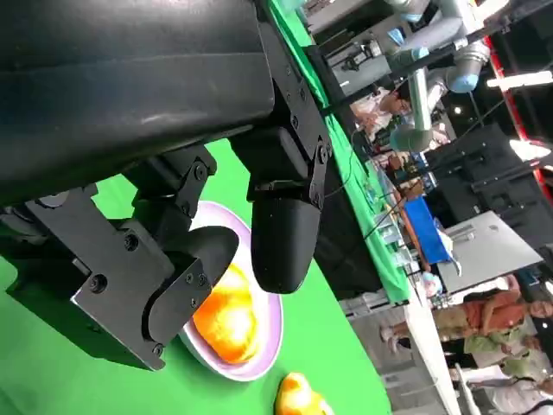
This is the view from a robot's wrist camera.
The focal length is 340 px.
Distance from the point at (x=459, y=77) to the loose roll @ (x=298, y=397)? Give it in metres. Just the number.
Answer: 1.815
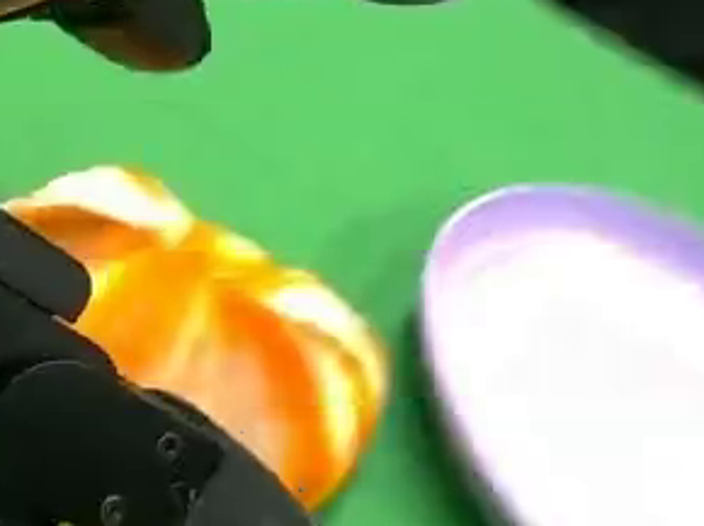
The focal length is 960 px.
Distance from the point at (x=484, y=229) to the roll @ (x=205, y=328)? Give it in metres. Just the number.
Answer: 0.140
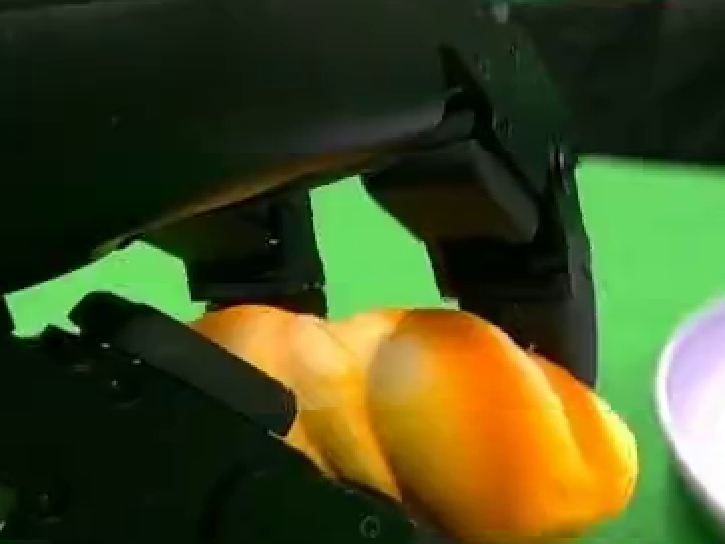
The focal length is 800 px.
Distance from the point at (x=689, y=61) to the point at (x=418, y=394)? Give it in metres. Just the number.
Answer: 0.742
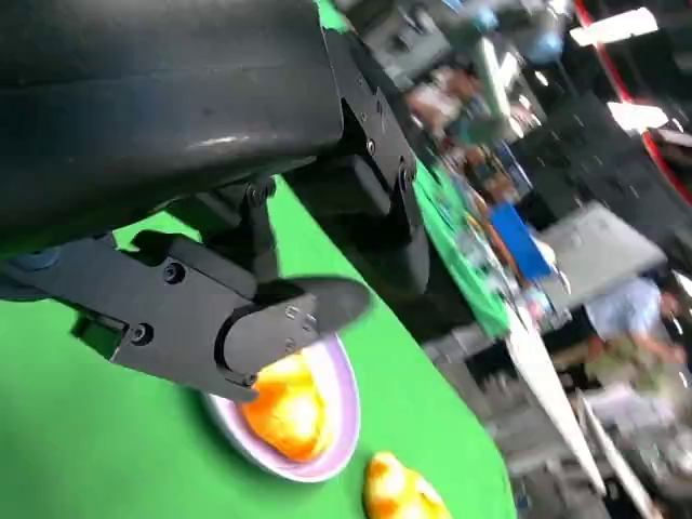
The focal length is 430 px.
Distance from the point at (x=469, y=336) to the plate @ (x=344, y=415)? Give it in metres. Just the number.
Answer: 0.890
